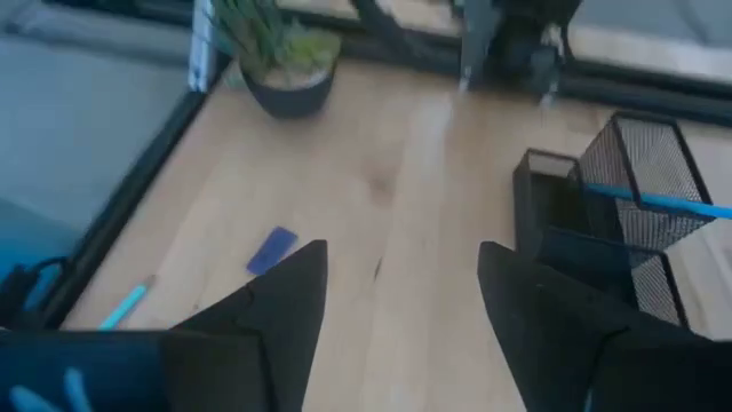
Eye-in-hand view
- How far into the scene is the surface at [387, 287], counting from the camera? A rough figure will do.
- 32 cm
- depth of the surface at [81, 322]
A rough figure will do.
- 28 cm
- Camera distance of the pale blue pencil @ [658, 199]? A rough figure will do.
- 28 cm
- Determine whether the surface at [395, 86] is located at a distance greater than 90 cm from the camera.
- no
